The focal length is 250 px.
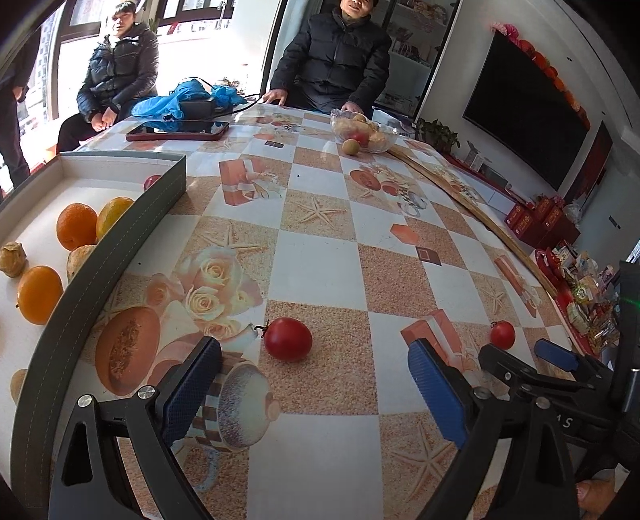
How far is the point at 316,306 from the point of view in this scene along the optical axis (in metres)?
0.147

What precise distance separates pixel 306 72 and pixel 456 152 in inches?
65.55

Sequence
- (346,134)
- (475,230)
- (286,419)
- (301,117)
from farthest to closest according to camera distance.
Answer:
(301,117)
(346,134)
(475,230)
(286,419)

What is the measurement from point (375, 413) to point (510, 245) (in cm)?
33.2

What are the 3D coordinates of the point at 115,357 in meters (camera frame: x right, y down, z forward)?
(-0.106, 0.049, 0.088)

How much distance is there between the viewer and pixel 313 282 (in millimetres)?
160

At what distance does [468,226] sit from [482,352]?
21.3cm

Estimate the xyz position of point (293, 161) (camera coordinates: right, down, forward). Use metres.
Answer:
(-0.031, -0.121, 0.285)

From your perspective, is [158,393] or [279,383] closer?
[158,393]

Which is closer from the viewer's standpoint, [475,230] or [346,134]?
[475,230]

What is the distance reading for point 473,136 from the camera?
1.804 m

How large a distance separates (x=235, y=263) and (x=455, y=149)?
2450mm

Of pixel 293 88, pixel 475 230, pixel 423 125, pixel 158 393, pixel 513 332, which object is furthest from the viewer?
pixel 423 125

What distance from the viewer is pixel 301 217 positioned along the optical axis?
20.7 cm

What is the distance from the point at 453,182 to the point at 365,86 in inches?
33.58

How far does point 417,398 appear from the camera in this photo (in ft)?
0.388

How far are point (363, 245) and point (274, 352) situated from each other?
4.79 inches

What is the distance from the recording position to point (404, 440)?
0.099 meters

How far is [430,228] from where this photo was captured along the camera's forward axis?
0.256 m

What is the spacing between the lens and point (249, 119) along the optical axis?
38.4cm

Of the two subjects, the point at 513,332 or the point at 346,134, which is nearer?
the point at 513,332

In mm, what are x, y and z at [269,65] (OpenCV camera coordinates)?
(-285, -1148, 1095)

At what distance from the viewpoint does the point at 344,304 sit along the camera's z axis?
15.4 cm
